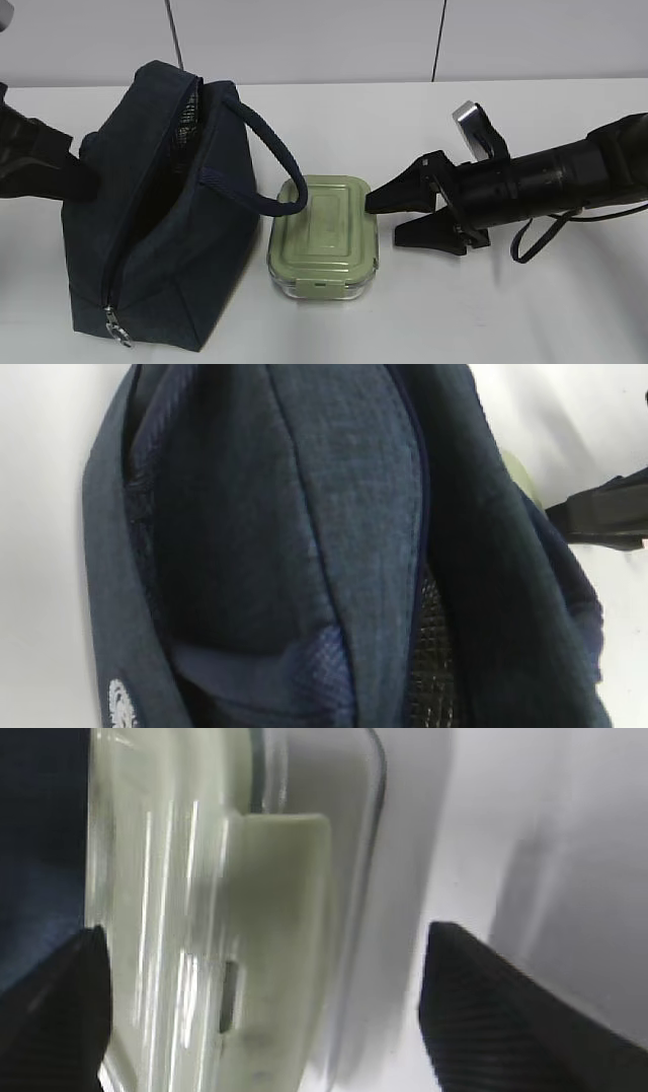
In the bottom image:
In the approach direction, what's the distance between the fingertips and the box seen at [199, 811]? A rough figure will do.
1 cm
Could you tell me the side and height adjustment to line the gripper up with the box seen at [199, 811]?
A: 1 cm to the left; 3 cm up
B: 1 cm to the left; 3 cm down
A
